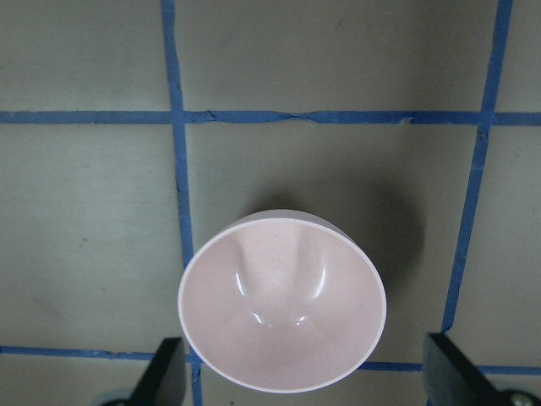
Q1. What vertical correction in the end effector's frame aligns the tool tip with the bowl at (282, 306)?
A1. 5.5 centimetres down

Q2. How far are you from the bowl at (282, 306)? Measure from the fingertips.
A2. 20.2 centimetres

